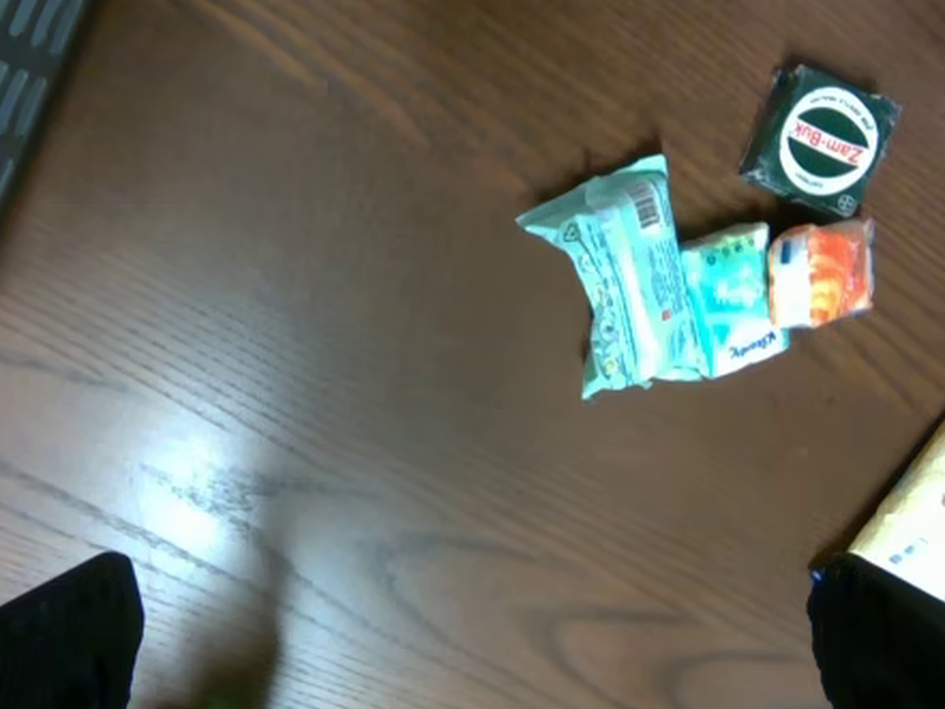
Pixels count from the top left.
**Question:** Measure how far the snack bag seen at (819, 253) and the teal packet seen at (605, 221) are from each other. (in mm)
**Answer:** 114mm

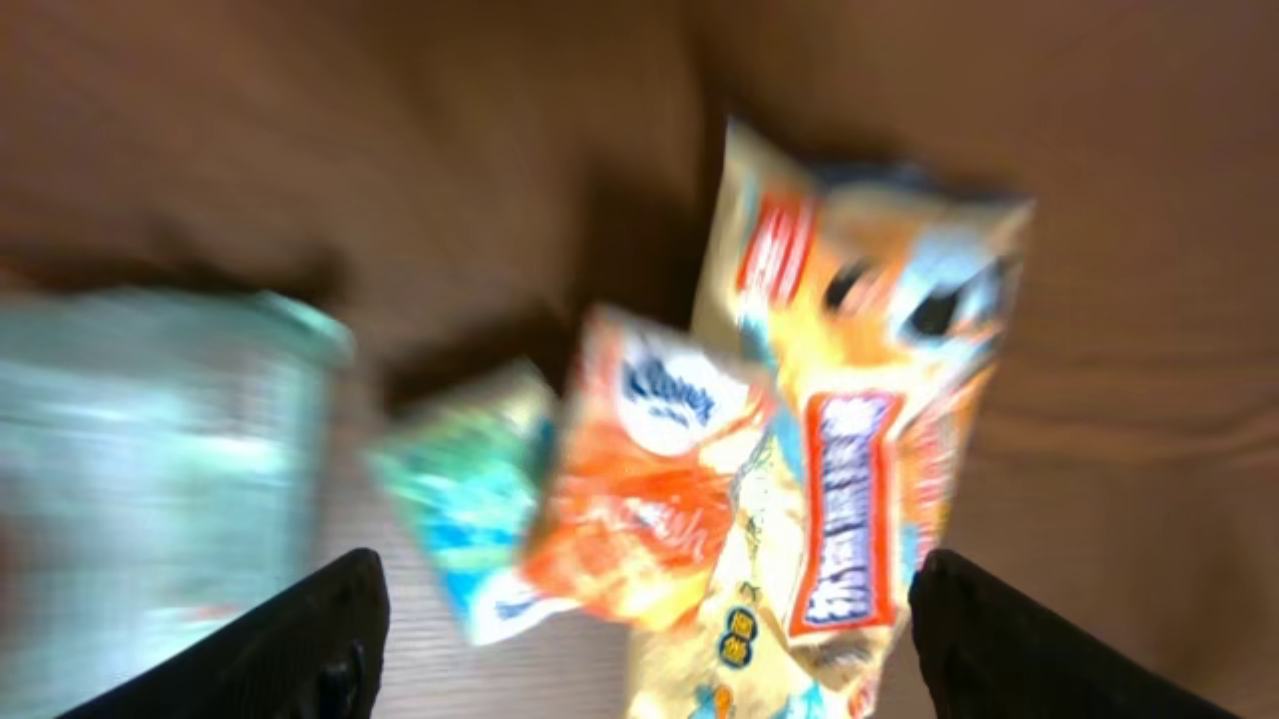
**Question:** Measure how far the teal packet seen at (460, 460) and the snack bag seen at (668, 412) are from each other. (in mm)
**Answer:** 60mm

